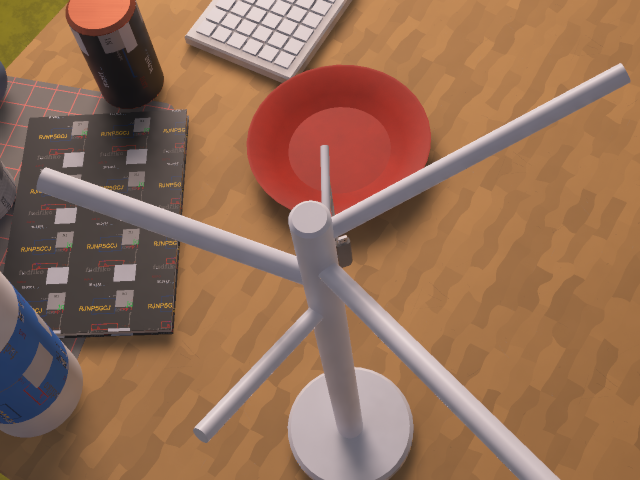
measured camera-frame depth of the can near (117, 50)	34.7 inches.
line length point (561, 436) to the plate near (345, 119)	14.3 inches.
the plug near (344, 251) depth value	28.7 inches.
